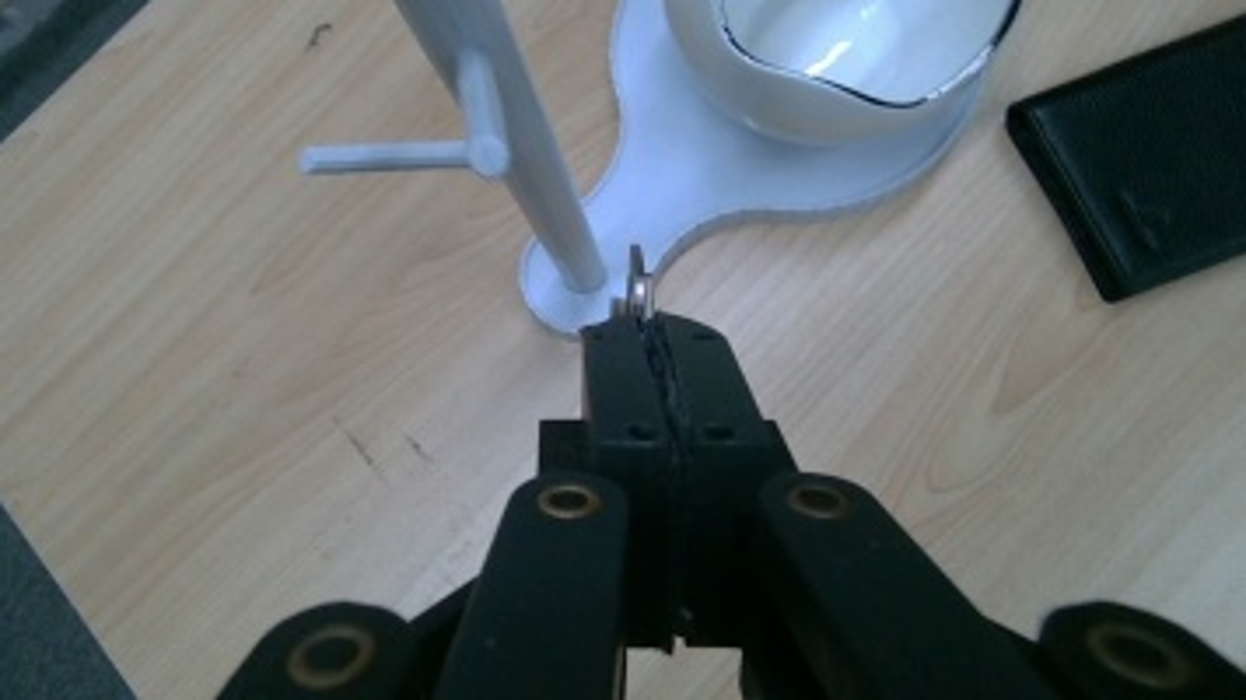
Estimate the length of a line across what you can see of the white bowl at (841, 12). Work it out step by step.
True size ≈ 12.0 cm
Edge pixels: (673, 31), (1006, 31)
Size in the image = 1006 − 673 = 333 px
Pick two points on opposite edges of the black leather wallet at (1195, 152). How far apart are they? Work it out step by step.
True size ≈ 9.0 cm
Edge pixels: (1156, 51), (1235, 254)
Size in the image = √((1235 − 1156)² + (254 − 51)²) = 218 px
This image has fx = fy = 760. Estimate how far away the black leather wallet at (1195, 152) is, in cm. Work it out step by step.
Depth = focal length × true size ÷ size in the image = 760 × 9.0 ÷ 218 = 31.4 cm
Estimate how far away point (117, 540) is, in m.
0.359
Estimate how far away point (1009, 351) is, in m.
0.315
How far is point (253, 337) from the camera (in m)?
0.371
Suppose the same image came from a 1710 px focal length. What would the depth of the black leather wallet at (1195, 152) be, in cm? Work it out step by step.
Depth = focal length × true size ÷ size in the image = 1710 × 9.0 ÷ 218 = 70.6 cm
